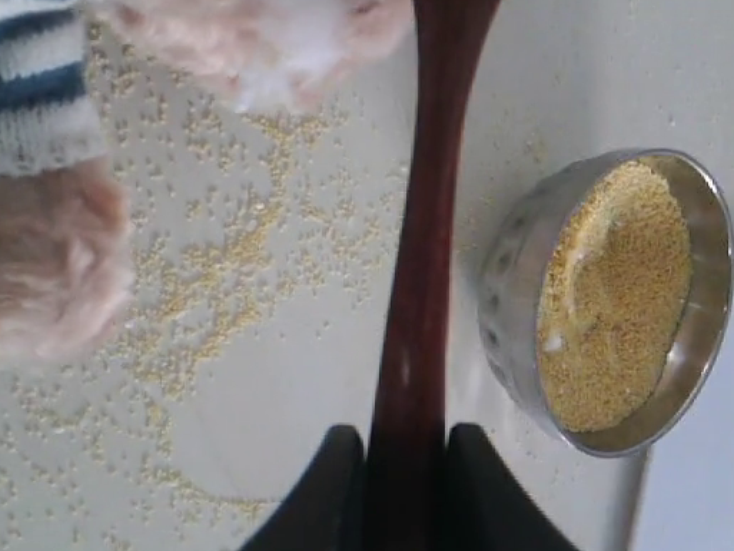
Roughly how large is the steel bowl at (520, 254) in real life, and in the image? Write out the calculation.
Actual size ≈ 13.3 cm
Edges: (541, 427), (678, 152)
Apparent size = √((678 − 541)² + (427 − 152)²) = 307 px
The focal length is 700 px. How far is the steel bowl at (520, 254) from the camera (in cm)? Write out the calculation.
Distance = focal length × actual size / apparent size = 700 × 13.3 / 307 = 30.3 cm
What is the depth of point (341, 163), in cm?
28.5
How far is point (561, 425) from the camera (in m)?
0.293
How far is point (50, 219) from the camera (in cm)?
15.1
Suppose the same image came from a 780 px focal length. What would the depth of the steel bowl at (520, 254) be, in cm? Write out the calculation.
Distance = focal length × actual size / apparent size = 780 × 13.3 / 307 = 33.8 cm
